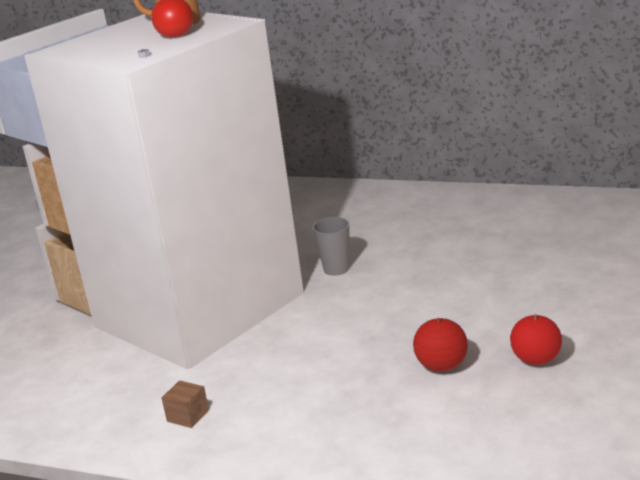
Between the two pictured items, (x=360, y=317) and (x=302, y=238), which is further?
(x=302, y=238)

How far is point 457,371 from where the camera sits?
5.011 ft

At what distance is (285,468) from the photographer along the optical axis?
1372 mm

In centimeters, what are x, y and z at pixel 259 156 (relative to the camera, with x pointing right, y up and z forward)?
(-9.9, 13.7, 163.1)

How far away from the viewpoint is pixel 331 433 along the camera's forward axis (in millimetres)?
1428

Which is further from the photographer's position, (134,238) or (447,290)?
(447,290)

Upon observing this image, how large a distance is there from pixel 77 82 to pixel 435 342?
66.0 cm

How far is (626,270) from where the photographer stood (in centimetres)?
173.6

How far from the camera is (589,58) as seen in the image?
1.927m

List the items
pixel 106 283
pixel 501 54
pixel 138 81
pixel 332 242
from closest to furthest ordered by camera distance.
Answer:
1. pixel 138 81
2. pixel 106 283
3. pixel 332 242
4. pixel 501 54

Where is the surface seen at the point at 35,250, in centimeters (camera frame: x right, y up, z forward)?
(-59.6, -2.2, 208.7)

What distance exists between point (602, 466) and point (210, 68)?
0.799 metres

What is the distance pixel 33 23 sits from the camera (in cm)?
232.1

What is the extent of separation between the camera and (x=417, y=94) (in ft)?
6.829

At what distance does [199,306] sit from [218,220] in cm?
14.2

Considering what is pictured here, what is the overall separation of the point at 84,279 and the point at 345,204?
2.030 ft

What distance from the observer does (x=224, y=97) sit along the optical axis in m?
1.543
